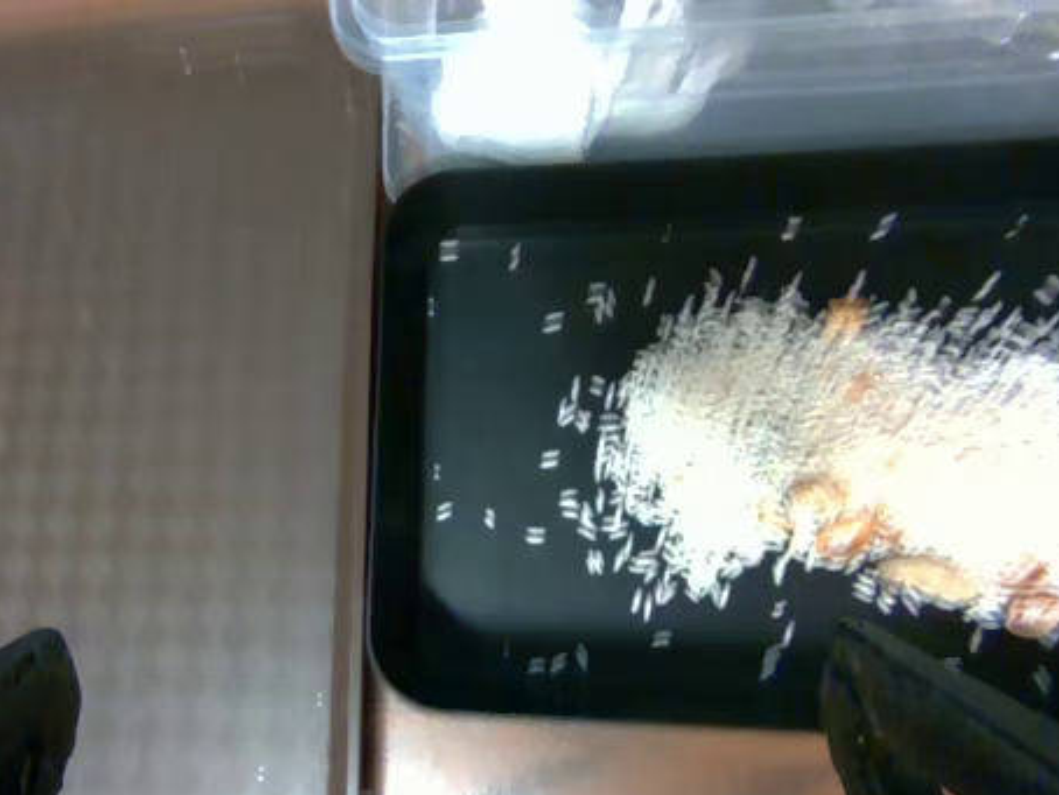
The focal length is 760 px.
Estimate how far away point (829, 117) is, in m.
0.275
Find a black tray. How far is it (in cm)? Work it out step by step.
Location: (491, 602)
Opposite edges: (777, 157), (777, 726)
Apparent size = 726 - 157 = 569 px
Actual size ≈ 19.2 cm
Distance from the camera = focal length × actual size / apparent size = 760 × 19.2 / 569 = 25.6 cm
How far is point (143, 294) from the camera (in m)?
0.322
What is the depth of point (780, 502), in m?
0.266
